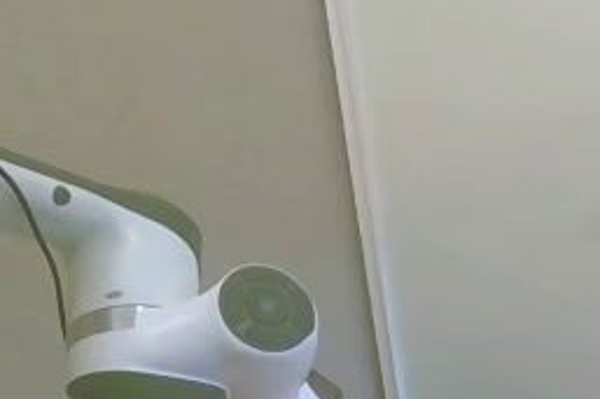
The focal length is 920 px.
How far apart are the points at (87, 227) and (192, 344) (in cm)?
12.2
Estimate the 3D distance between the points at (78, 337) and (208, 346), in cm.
9.5
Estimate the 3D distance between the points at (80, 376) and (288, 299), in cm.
15.0
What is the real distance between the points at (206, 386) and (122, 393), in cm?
5.6
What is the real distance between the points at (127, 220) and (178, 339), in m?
0.107
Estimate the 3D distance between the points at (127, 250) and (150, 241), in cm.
1.9
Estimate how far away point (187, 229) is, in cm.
70.5
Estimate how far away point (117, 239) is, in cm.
66.5
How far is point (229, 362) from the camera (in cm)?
63.2
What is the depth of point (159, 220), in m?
0.685
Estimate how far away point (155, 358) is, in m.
0.627
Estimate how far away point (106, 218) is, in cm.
66.1
